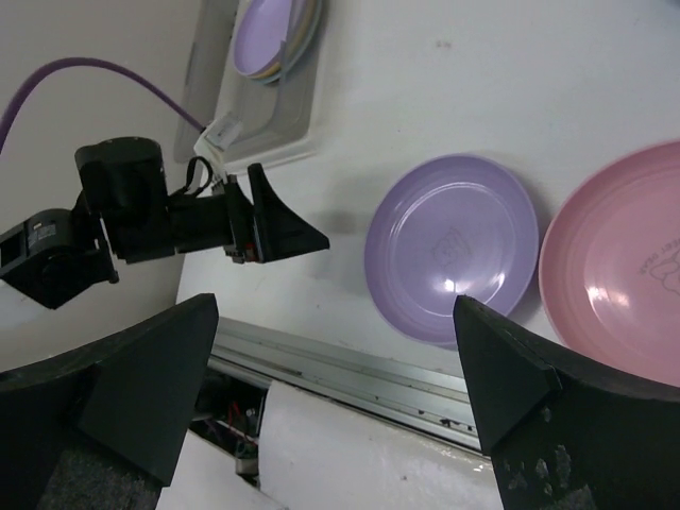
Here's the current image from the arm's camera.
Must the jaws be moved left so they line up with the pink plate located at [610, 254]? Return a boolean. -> False
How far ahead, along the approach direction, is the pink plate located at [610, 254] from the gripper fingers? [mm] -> 140 mm
